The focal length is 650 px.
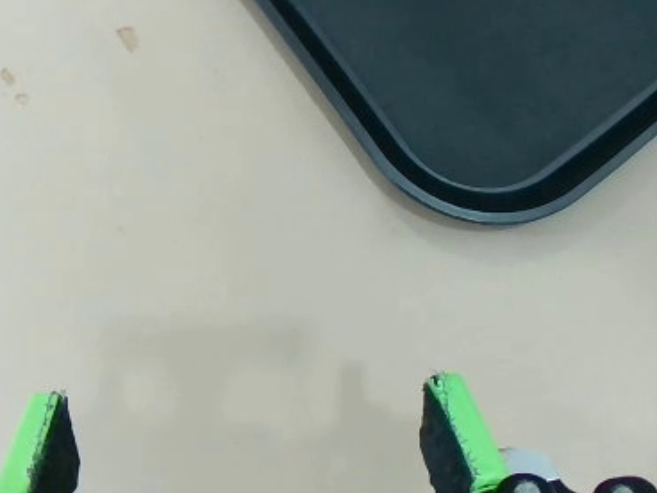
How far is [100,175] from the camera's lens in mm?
250

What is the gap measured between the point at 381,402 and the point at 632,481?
0.499 feet

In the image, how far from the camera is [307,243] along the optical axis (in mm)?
249

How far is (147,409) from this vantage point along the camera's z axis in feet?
0.800

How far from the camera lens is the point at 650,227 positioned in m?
0.251

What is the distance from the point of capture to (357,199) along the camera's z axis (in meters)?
0.250

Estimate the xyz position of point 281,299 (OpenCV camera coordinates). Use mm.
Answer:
(-18, 20, 248)

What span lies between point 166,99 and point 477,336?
156 mm

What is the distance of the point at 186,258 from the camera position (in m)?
0.248

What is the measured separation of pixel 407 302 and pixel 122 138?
0.132 m

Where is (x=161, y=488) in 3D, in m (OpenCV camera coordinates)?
(-0.066, 0.098, 0.241)

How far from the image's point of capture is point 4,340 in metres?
0.245

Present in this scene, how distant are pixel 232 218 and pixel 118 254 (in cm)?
4.8

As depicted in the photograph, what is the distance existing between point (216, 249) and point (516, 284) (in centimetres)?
11.9

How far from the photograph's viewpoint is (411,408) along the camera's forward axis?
0.245m

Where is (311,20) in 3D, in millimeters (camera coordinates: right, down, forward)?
(-6, -92, 252)

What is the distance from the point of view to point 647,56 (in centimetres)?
25.2
